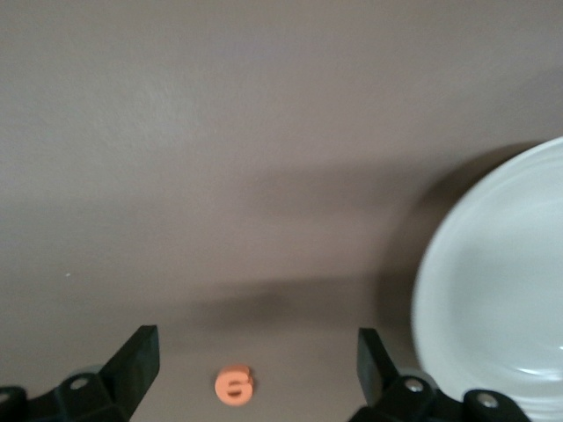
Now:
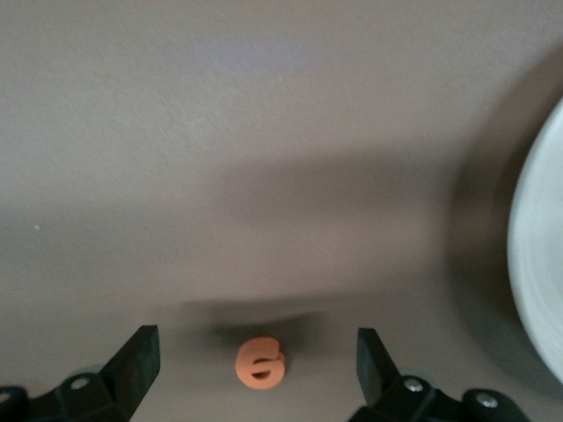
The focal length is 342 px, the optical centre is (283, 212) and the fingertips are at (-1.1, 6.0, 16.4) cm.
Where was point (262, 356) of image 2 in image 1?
[235, 380]
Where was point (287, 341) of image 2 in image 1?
[255, 367]
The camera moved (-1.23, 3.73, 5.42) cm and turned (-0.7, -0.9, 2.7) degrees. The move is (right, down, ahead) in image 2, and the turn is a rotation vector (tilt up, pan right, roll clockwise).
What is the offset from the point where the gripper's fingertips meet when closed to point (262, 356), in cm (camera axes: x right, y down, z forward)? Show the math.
Same point in image 1: (235, 380)
Lens distortion: small, but there's too little parallax to triangulate reliably
Depth by eye ≈ 17.4 cm
Right of the camera = (x - centre x) · depth / focal length = (262 - 283) · 17.4 / 342 = -1.1 cm
Down from the camera = (y - centre y) · depth / focal length = (356 - 212) · 17.4 / 342 = 7.3 cm
Offset = (right, down, depth) - fingertips = (-1.1, 7.3, 17.4) - (-1.1, 6.0, 16.4) = (0.0, 1.3, 1.0) cm
Would closing now pinch that exact spot? maybe
